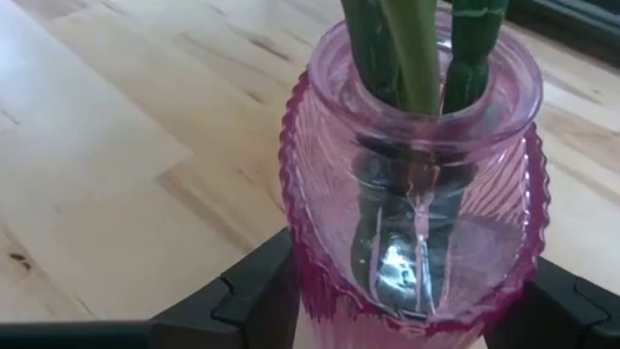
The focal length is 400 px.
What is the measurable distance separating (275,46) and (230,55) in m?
0.027

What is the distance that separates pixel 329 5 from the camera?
0.275m

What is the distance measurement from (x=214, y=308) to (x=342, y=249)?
2.3cm

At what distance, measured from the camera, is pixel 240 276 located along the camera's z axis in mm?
76

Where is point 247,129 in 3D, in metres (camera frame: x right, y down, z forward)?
(-0.029, -0.022, 0.196)

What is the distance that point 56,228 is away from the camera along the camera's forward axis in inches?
6.29

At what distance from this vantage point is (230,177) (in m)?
0.177

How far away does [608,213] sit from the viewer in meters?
0.167

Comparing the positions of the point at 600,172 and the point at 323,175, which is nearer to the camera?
the point at 323,175

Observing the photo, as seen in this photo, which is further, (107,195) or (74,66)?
(74,66)

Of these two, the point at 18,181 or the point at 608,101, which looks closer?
the point at 18,181

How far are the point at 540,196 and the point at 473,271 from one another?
0.020 metres

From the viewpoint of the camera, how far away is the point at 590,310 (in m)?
0.059

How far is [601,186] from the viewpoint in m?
0.177

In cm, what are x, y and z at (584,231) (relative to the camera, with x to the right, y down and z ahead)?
(11.6, 2.4, 16.1)

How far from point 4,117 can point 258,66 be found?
4.77 inches

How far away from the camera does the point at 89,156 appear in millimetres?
184

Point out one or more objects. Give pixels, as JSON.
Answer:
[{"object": "pink ribbed glass vase", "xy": [413, 256]}]
